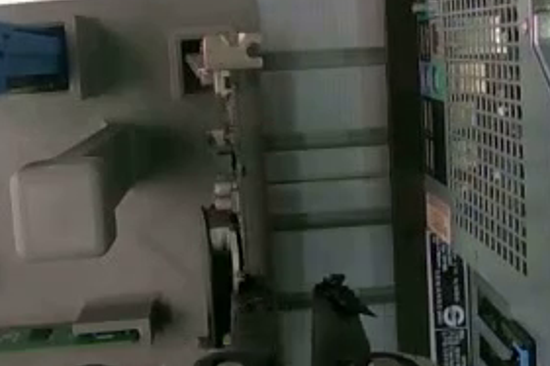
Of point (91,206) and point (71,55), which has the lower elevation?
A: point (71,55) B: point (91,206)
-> A
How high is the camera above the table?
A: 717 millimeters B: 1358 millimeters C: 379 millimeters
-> C
